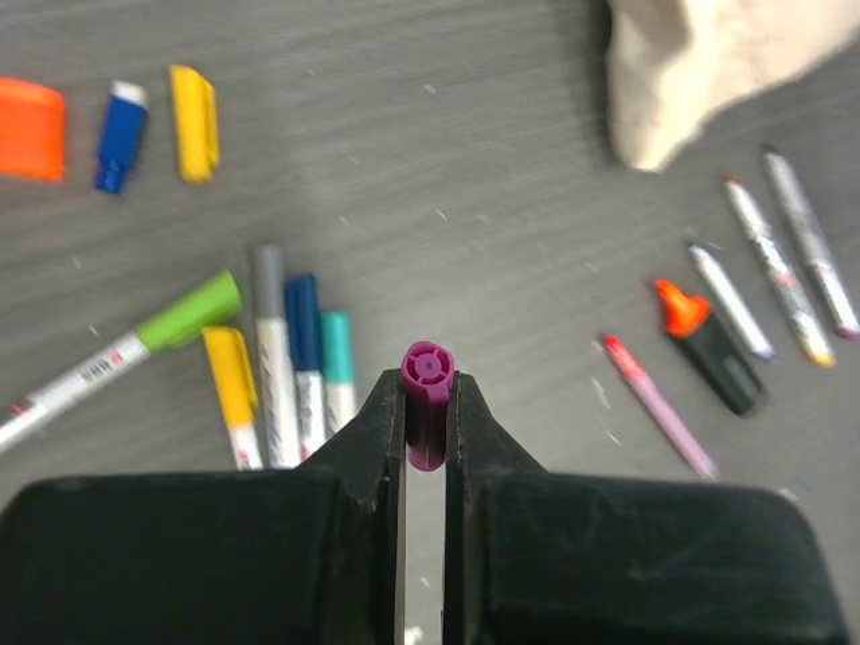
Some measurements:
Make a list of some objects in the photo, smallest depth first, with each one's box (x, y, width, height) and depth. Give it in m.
- orange plastic cap: [0, 78, 64, 103], 0.183 m
- blue marker cap: [94, 81, 52, 114], 0.193 m
- yellow marker: [171, 64, 48, 119], 0.201 m
- green marker: [0, 271, 241, 182], 0.204 m
- yellow marker: [203, 327, 60, 143], 0.208 m
- gray marker: [251, 245, 50, 224], 0.215 m
- blue marker: [285, 274, 42, 184], 0.218 m
- blue marker cap: [285, 274, 37, 97], 0.218 m
- beige cloth: [607, 0, 253, 171], 0.224 m
- blue marker cap: [321, 312, 32, 72], 0.224 m
- teal marker: [321, 312, 35, 121], 0.224 m
- pink pencil: [603, 335, 115, 145], 0.275 m
- orange plastic cap: [656, 278, 55, 59], 0.276 m
- black orange marker: [656, 280, 110, 135], 0.277 m
- gray marker: [687, 242, 88, 119], 0.298 m
- gray marker: [763, 145, 97, 195], 0.313 m
- yellow marker cap: [809, 353, 27, 15], 0.320 m

